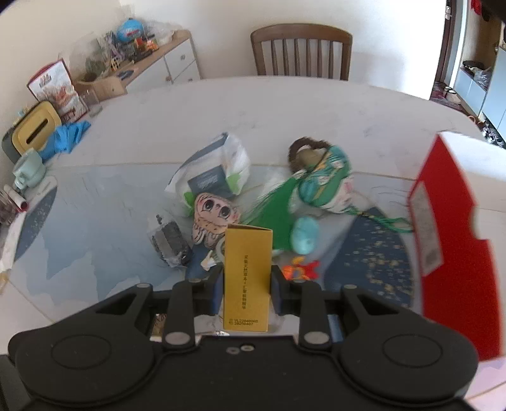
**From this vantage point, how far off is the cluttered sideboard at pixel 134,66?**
703 mm.

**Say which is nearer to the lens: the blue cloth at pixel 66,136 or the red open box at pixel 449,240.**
The red open box.

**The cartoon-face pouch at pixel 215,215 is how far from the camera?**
243 mm.

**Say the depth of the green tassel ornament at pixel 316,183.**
223 mm.

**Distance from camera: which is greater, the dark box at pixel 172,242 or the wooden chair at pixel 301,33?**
The wooden chair.

